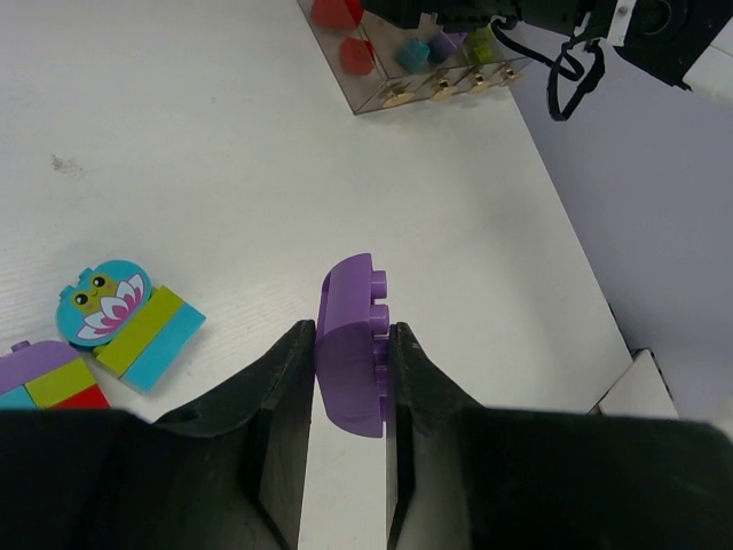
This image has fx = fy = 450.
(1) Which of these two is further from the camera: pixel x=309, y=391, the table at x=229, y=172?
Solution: table at x=229, y=172
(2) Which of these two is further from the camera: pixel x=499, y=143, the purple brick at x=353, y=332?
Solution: pixel x=499, y=143
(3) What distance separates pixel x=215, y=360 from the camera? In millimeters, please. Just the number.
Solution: 343
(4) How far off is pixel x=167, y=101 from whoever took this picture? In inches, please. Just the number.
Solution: 14.8
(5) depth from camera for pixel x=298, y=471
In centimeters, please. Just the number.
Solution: 11.2
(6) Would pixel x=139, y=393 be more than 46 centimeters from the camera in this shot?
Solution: No.
